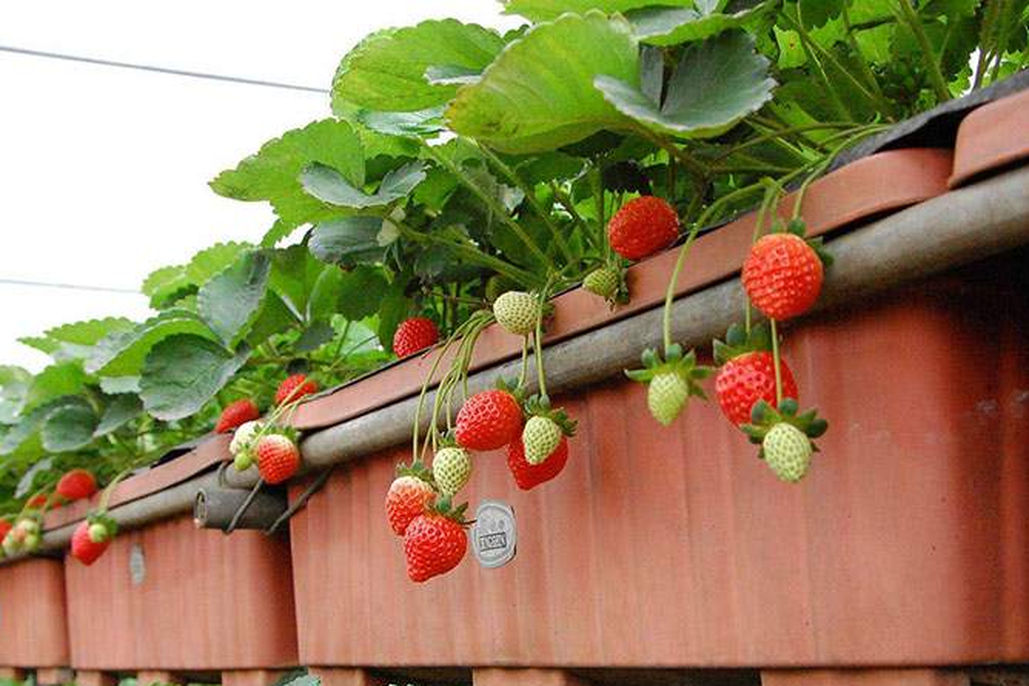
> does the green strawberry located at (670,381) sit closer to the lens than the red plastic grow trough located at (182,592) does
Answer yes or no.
yes
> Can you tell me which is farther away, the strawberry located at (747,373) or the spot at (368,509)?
the spot at (368,509)
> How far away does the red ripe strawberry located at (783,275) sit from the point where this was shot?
63.8 cm
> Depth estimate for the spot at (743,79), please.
69.3 cm
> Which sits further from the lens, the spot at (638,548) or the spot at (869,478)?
the spot at (638,548)
